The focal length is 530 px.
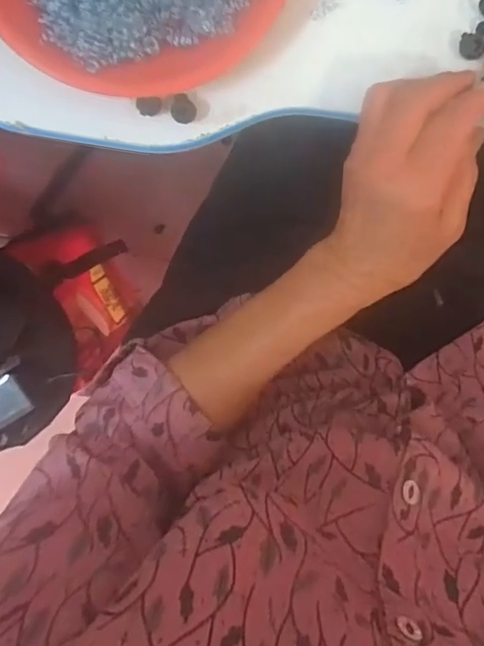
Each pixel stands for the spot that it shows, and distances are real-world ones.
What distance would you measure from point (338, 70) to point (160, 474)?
0.930 feet

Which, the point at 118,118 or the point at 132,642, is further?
the point at 118,118

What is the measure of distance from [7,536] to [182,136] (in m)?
0.237

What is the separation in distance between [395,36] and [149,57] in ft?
0.515

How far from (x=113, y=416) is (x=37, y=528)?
0.075 meters

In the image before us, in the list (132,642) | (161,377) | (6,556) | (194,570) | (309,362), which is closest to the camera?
(132,642)

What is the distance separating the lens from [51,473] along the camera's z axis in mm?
341

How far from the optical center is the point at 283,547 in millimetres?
280

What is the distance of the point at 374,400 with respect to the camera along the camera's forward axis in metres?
0.387

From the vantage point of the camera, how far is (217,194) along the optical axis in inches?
18.81

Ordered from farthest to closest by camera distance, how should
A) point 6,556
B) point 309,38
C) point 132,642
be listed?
point 309,38, point 6,556, point 132,642

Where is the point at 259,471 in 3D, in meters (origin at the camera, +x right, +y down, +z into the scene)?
(0.012, 0.087, 0.341)

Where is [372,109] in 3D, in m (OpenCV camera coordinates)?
(0.077, -0.126, 0.287)

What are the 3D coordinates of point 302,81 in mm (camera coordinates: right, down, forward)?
(39, -158, 319)

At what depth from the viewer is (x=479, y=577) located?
0.298 meters

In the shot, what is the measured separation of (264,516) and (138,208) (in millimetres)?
759

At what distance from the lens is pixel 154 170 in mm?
941

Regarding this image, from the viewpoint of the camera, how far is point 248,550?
27.2cm

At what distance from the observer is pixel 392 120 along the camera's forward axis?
0.916 ft

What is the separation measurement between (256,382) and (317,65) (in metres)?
0.209

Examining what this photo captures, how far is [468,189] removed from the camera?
29.5 cm

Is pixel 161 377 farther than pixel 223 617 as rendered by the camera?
Yes

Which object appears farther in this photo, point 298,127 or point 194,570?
point 298,127
